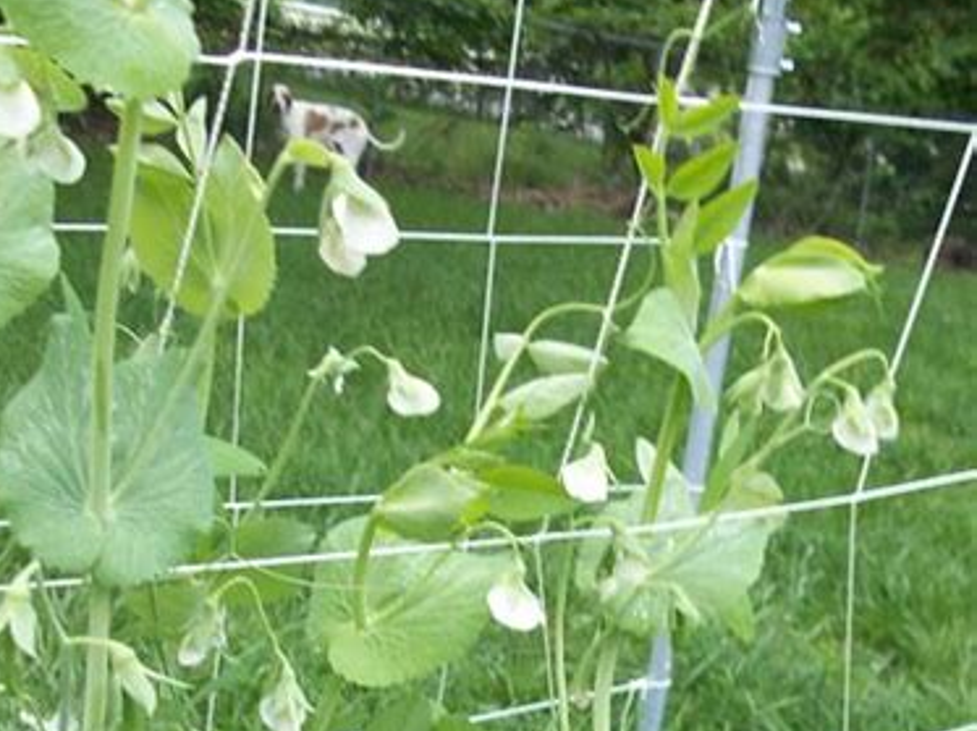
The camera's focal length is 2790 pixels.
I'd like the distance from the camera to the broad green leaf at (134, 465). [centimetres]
About 95.7 cm

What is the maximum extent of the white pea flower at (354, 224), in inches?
About 1.5 in

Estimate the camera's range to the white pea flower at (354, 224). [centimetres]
About 95.3 cm

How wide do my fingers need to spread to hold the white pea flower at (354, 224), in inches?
About 1.0 in

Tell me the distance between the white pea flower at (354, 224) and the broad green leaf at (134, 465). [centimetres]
About 11.1 cm

